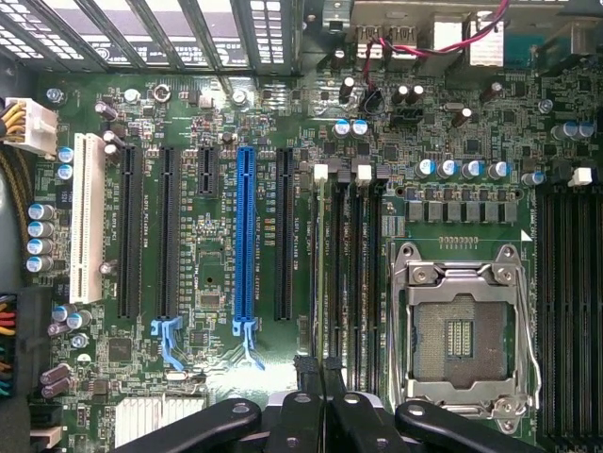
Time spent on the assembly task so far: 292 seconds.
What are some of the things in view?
Circuit board, expansion slots, processor socket, capacitors, wires, gripper
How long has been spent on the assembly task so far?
292 seconds
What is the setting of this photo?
It is the inside of an open computer case, looking at a green circuit board.
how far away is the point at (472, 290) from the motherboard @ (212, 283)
That's roughly 0.140m.
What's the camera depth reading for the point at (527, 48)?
0.202m from the camera.
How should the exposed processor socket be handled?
Gently, without touching its contacts
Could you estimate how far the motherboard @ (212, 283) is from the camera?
The motherboard @ (212, 283) sits about 0.202m away.
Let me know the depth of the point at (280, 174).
Roughly 0.199m.
